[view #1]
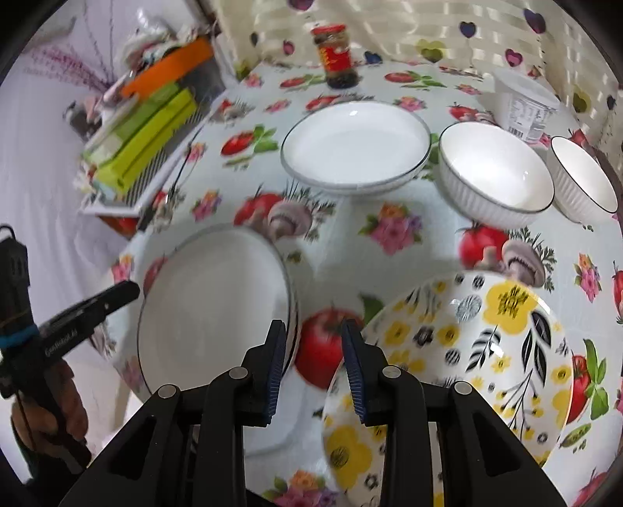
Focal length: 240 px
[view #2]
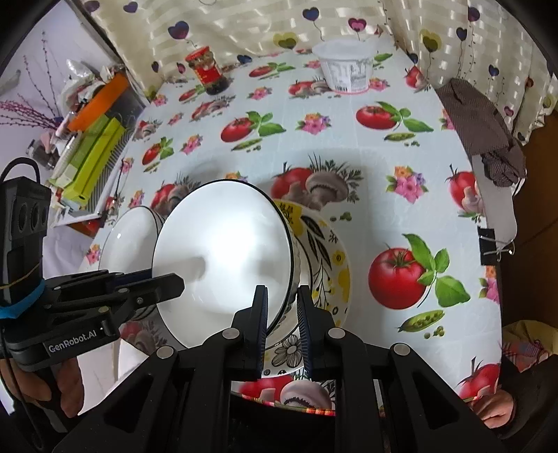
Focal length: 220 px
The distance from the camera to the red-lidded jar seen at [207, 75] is 0.391 metres.
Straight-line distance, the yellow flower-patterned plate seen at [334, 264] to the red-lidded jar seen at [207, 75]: 0.515 metres.
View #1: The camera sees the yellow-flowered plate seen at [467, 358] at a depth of 0.140 metres.
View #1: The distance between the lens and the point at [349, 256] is 0.213 metres.
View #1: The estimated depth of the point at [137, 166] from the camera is 0.378 metres.
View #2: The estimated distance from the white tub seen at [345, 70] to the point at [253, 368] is 0.403 metres.
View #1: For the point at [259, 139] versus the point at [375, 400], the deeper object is the point at [259, 139].
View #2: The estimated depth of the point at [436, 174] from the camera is 0.224 metres.
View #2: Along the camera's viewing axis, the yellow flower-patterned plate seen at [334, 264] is 0.191 metres out.
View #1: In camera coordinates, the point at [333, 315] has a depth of 0.194 metres.
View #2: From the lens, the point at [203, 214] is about 0.158 metres away.
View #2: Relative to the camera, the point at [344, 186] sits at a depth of 0.257 metres.
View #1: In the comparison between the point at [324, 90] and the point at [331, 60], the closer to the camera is the point at [331, 60].
